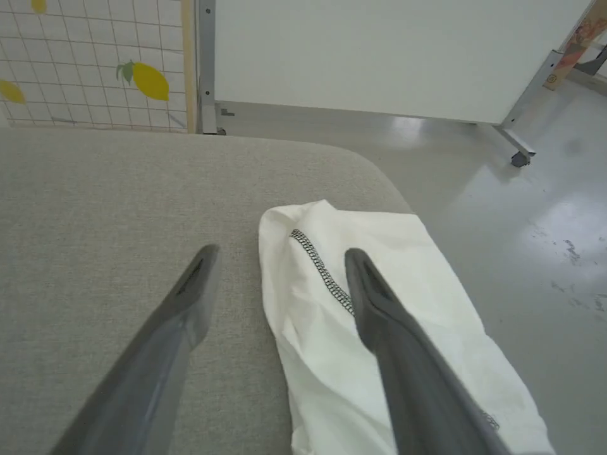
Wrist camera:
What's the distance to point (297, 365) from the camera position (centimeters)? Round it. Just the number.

19

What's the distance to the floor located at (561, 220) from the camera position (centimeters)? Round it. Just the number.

104

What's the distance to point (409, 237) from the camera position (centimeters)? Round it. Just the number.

28

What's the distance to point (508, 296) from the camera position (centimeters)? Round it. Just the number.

78

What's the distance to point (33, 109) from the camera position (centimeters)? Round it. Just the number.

70

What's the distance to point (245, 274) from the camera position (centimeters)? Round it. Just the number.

23

